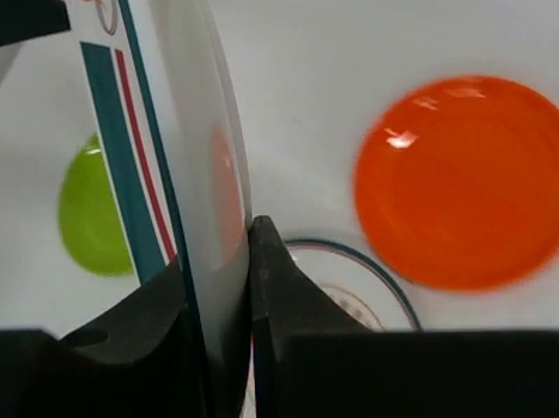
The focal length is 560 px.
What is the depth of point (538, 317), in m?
0.338
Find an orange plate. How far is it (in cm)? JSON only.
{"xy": [473, 171], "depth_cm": 37.8}
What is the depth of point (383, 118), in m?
0.414
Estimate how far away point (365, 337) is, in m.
0.034
